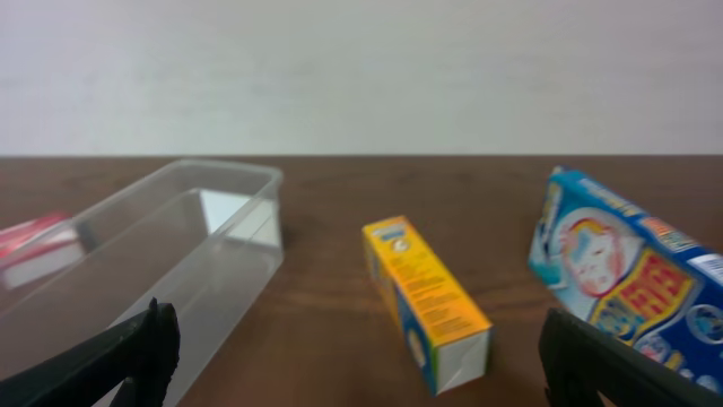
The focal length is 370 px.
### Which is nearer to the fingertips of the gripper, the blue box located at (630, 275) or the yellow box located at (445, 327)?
The yellow box.

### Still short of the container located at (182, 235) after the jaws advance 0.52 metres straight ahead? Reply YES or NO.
NO.

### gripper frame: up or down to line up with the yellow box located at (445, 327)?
Down.

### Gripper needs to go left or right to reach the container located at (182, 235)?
Left.

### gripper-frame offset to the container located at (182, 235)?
Left by 0.189 metres; down by 0.124 metres; forward by 0.266 metres.

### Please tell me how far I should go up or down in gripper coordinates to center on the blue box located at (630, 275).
Down by 0.080 metres.

